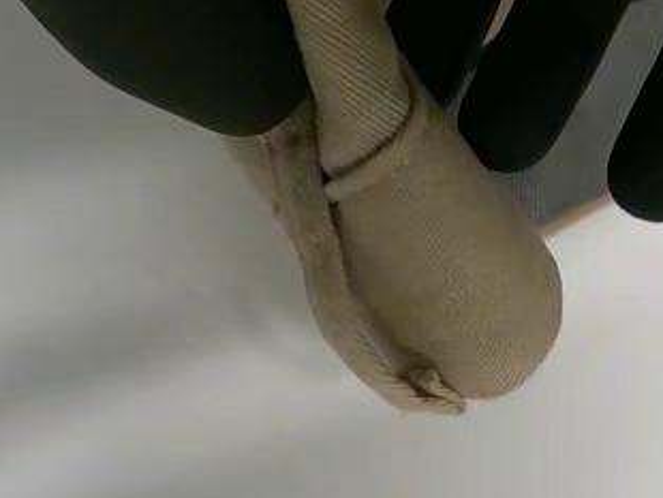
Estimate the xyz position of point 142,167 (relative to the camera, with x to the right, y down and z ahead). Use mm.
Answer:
(-36, -16, 166)

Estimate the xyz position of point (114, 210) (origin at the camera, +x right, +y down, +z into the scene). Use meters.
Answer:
(-0.041, -0.008, 0.165)

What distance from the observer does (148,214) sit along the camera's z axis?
167 mm

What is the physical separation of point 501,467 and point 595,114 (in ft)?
0.287

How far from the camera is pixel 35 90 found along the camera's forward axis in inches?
6.22

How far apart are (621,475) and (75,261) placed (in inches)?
5.59

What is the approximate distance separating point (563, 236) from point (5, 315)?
12.4 centimetres

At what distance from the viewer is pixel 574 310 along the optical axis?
204 mm

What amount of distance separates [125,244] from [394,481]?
79 mm

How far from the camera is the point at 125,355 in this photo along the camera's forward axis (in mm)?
168

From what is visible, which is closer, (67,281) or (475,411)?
(67,281)

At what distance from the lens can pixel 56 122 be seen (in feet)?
0.524

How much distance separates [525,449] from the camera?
0.201m

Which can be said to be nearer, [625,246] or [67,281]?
[67,281]

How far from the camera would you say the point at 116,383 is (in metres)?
0.168

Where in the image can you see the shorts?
(441, 268)

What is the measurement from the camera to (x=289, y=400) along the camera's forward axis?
180 millimetres
